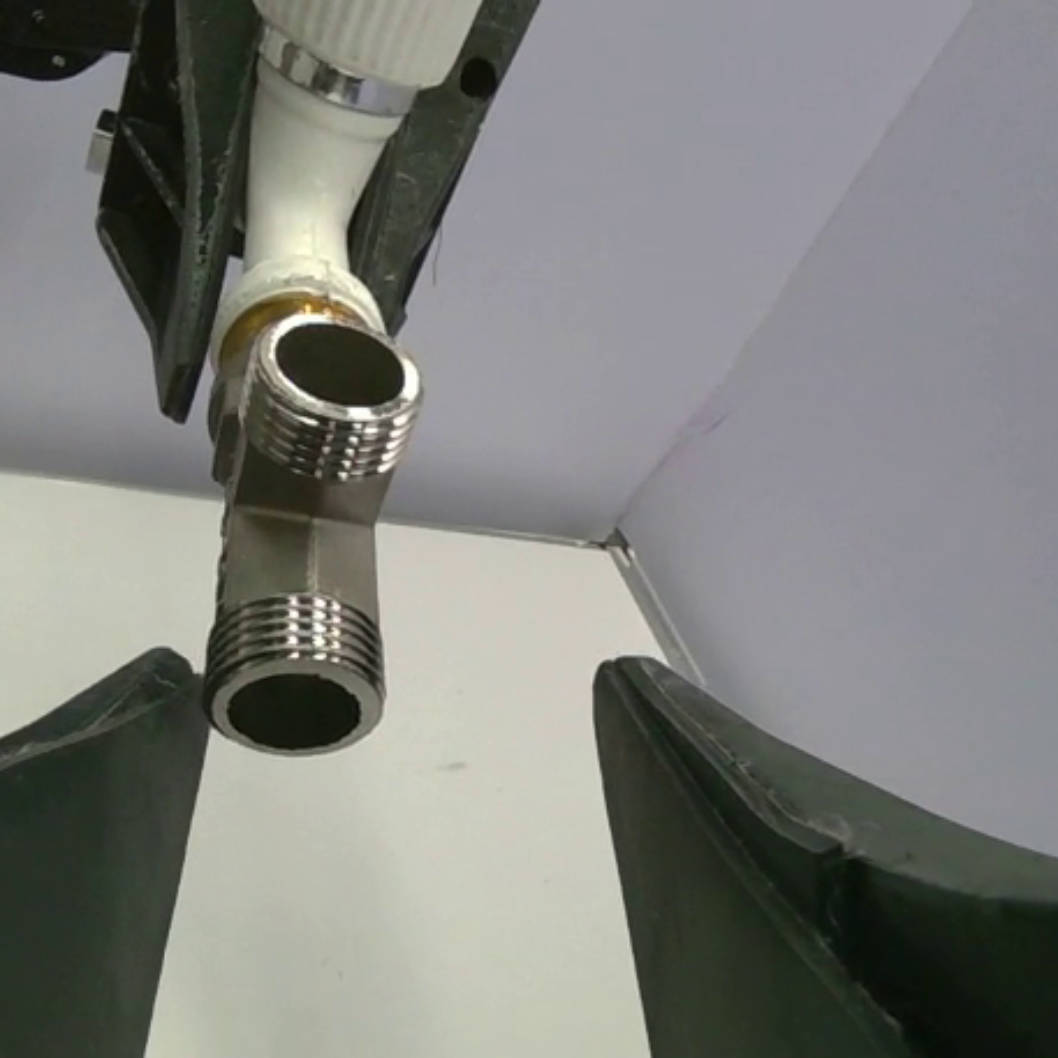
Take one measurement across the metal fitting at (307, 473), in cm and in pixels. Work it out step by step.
Actual size ≈ 5.5 cm
Endpoints: (274, 752), (328, 304)
Apparent size = √((328 - 274)² + (752 - 304)²) = 451 px
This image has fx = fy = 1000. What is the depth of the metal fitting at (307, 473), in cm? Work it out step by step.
Distance = focal length · actual size / apparent size = 1000 · 5.5 / 451 = 12.2 cm
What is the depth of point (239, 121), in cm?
18.0
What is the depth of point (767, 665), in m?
0.89
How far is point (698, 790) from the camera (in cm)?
9.9
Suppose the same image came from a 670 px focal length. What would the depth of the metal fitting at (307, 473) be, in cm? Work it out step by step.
Distance = focal length · actual size / apparent size = 670 · 5.5 / 451 = 8.2 cm
